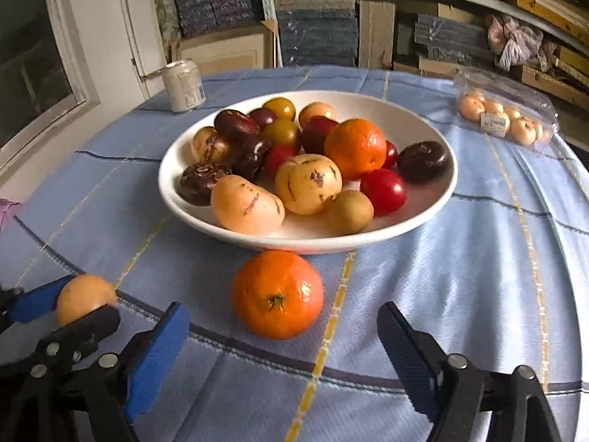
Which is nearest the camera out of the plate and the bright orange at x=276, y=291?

the bright orange

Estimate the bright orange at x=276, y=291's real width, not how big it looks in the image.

4.4 cm

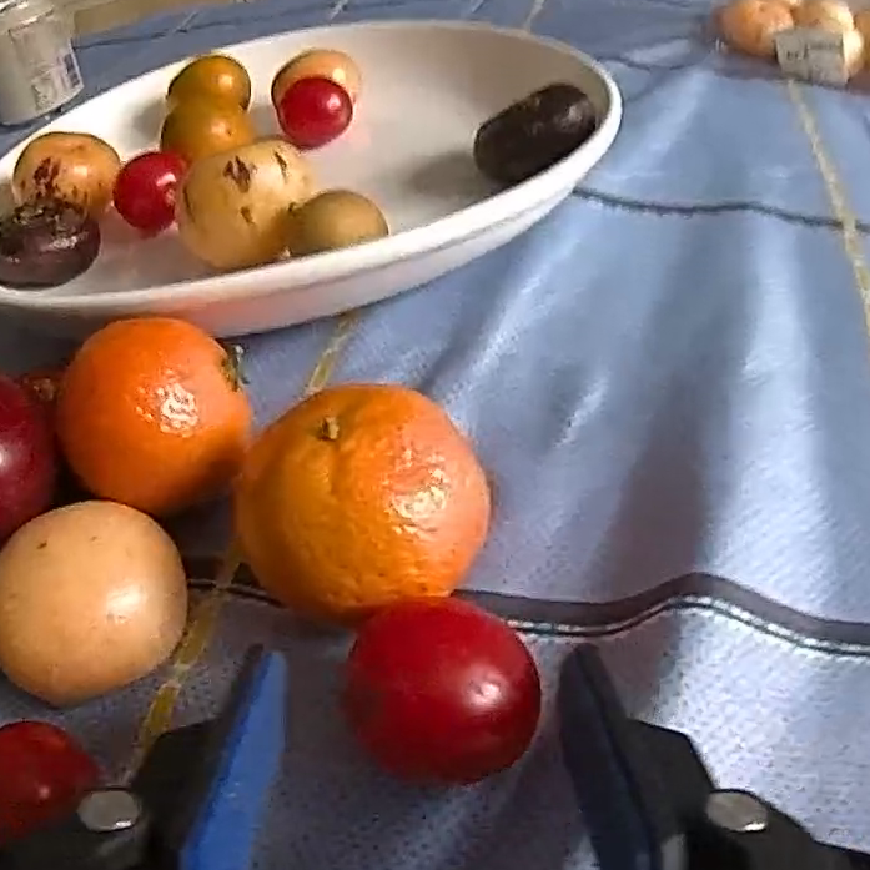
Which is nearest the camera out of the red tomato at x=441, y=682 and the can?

the red tomato

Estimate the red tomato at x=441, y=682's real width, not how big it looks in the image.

3.1 cm

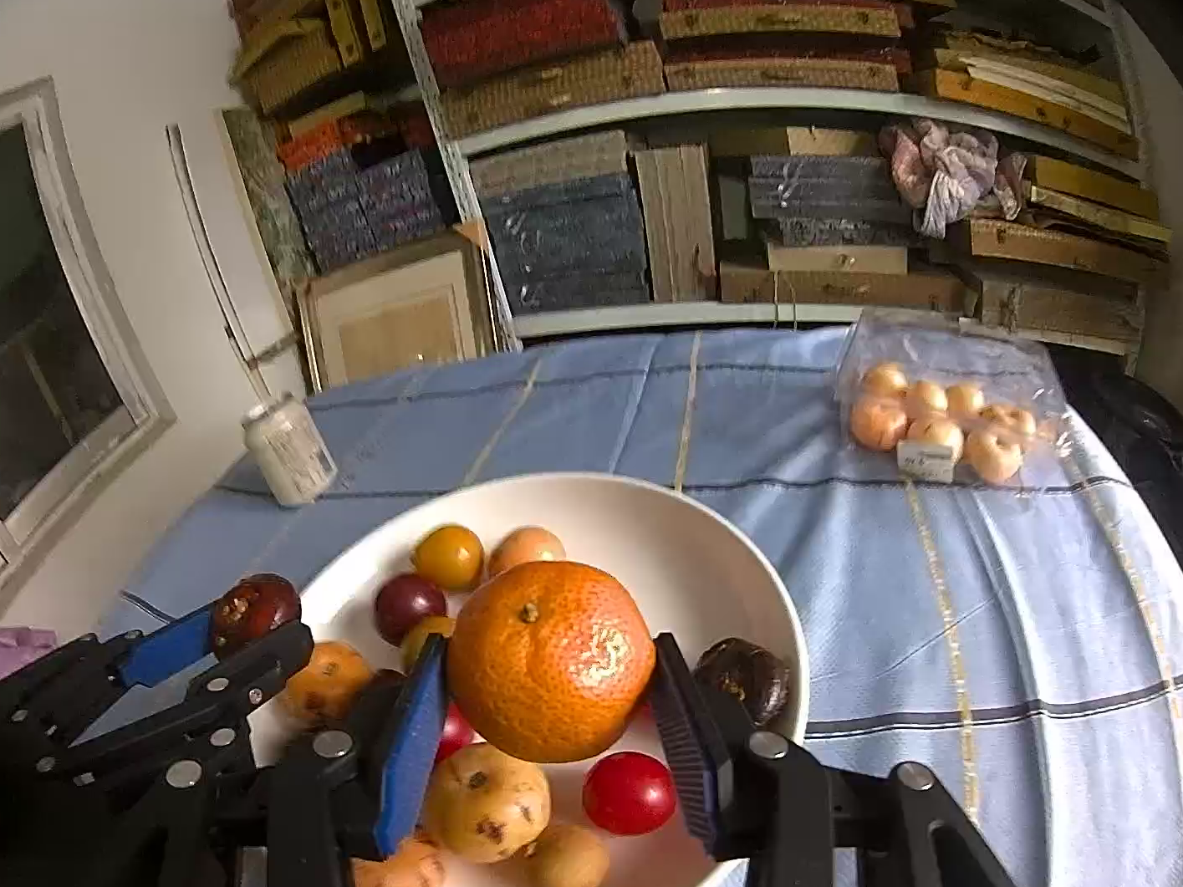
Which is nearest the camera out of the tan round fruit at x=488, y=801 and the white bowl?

the tan round fruit

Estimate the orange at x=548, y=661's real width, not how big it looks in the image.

4.2 cm

